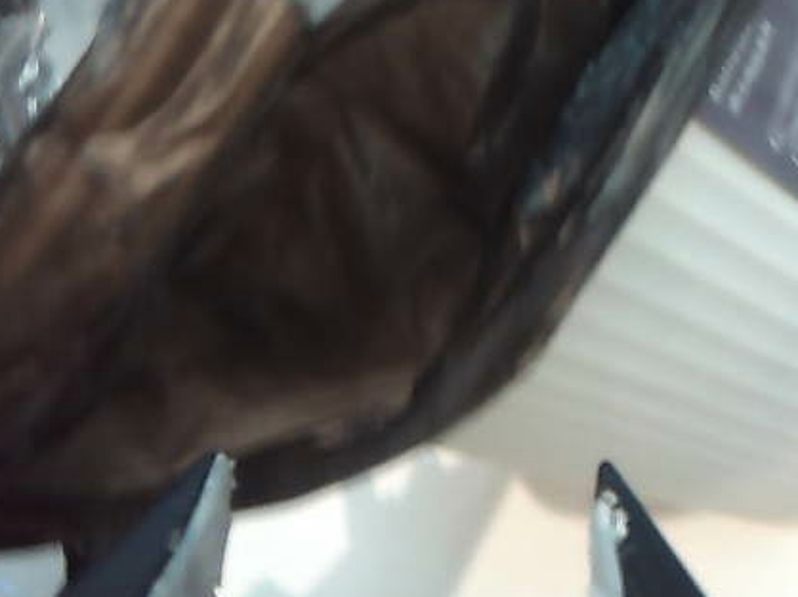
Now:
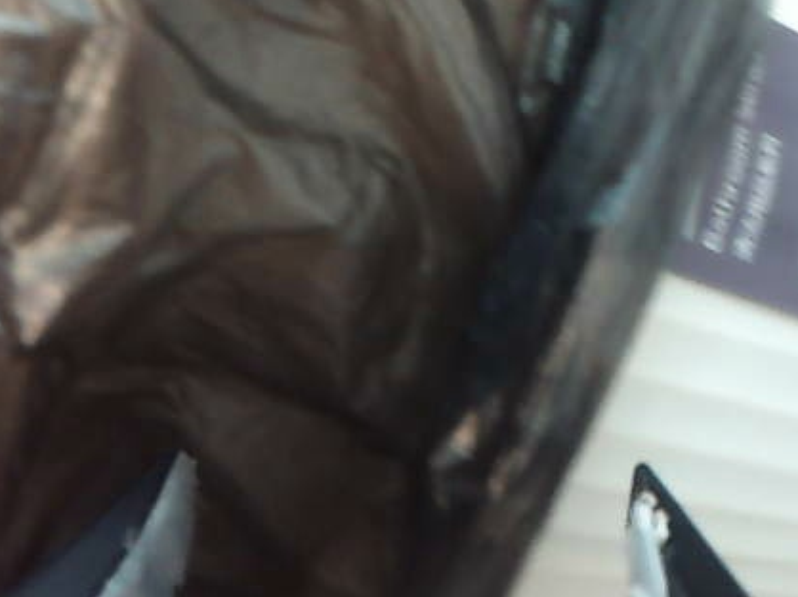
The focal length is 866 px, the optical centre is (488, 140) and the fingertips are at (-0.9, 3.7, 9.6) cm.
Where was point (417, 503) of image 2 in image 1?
[494, 246]
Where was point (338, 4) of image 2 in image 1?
out of view
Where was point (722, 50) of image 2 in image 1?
out of view
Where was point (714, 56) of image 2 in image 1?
out of view
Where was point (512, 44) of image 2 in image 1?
out of view
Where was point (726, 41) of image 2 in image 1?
out of view
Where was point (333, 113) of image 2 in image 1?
out of view
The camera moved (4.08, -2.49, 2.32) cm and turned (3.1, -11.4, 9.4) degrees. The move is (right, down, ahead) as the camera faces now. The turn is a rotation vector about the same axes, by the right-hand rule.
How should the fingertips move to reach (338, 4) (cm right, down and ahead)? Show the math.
Same point in image 1: out of view, so can't triangulate
Depth by eye ~ 9.0 cm
Right of the camera = (x - centre x) * depth / focal length = (338 - 488) * 9.0 / 866 = -1.6 cm
Down from the camera = (y - centre y) * depth / focal length = (4 - 140) * 9.0 / 866 = -1.4 cm
From the fingertips = (right, down, depth) - fingertips = (-1.6, -1.4, 9.0) - (-0.9, 3.7, 9.6) = (-0.7, -5.1, -0.6) cm
Between the fingers? no
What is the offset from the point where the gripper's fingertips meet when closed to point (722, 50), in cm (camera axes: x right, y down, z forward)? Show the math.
Same point in image 1: out of view, so can't triangulate
Depth by eye ~ 11.6 cm
Right of the camera = (x - centre x) * depth / focal length = (722 - 488) * 11.6 / 866 = 3.1 cm
Down from the camera = (y - centre y) * depth / focal length = (50 - 140) * 11.6 / 866 = -1.2 cm
From the fingertips = (right, down, depth) - fingertips = (3.1, -1.2, 11.6) - (-0.9, 3.7, 9.6) = (4.0, -4.9, 2.0) cm
Between the fingers? no
